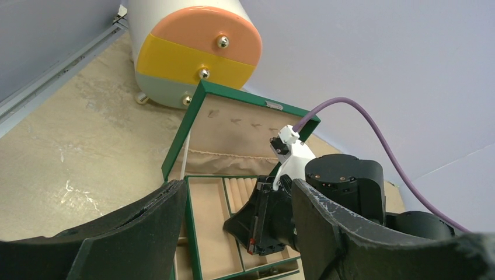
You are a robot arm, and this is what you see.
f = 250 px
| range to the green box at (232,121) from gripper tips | 243 millimeters |
